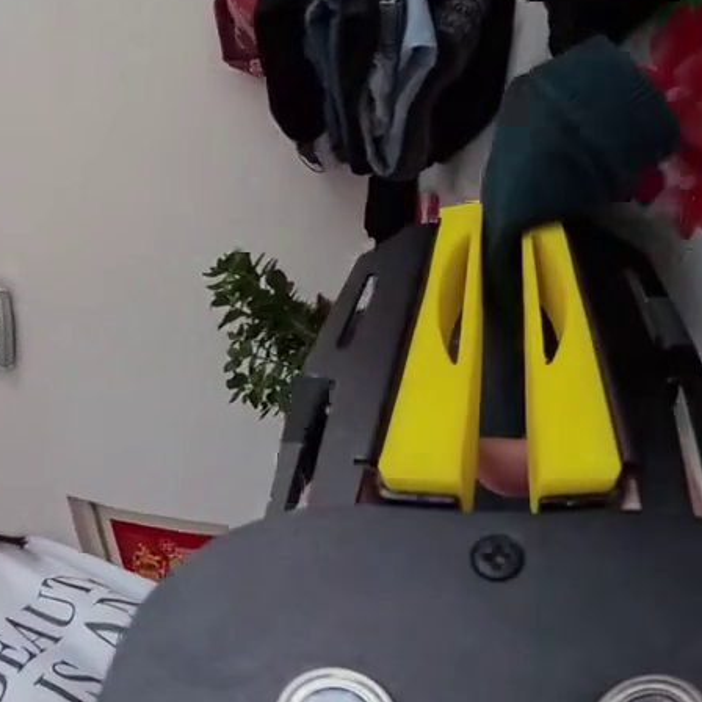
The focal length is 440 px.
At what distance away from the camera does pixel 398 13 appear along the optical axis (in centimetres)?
39.2

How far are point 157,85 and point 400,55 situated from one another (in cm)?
141.3

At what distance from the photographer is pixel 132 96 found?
1419 millimetres

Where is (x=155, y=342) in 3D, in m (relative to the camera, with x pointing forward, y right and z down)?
(1.581, -0.704, 0.001)

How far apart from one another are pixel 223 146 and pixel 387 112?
1.149 meters

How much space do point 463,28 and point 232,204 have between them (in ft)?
4.166

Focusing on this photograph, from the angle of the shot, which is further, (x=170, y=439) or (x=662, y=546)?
(x=170, y=439)

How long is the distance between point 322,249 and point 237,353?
558mm

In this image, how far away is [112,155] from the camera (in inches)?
57.04

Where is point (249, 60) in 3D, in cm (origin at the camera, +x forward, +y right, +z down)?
(137.4, -43.0, -99.7)

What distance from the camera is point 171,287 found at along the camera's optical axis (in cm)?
155.5

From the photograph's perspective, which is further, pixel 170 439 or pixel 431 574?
pixel 170 439

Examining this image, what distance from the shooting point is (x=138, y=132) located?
1.448 metres

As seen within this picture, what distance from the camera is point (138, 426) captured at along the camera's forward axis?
63.88 inches

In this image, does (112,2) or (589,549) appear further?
(112,2)

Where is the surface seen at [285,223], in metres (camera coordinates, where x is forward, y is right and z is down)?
(1.571, -0.247, -0.444)

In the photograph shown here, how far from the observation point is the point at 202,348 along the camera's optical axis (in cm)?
160.6

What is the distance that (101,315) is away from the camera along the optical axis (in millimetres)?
1537

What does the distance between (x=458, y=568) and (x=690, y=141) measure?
0.280 meters

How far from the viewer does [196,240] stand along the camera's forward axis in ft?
5.058

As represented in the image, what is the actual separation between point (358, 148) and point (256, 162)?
3.214 ft
